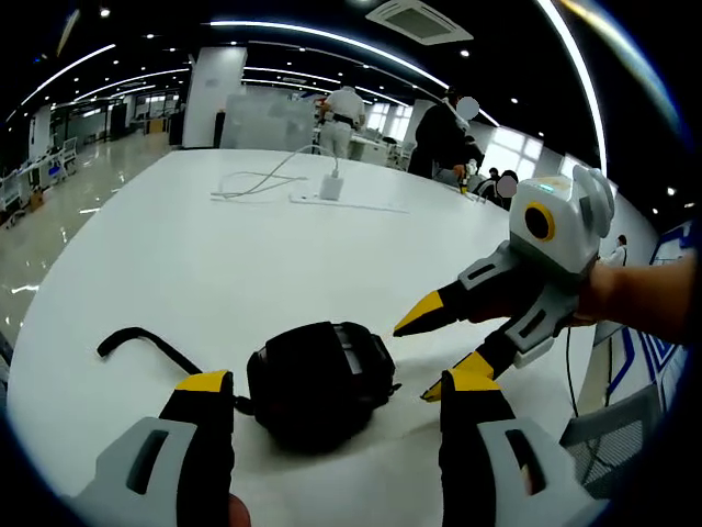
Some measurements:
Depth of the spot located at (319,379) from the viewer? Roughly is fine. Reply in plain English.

It's roughly 0.10 metres from the lens.

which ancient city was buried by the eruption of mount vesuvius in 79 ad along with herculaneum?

pompeii was buried by that eruption.

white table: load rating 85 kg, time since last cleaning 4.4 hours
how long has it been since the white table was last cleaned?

it was last cleaned 4.4 hours ago.

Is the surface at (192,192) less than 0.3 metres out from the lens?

no

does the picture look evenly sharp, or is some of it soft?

it's a bit soft overall, especially in the background and near the edges.

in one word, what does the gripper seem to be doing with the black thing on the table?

grasping

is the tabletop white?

yes, it's white.

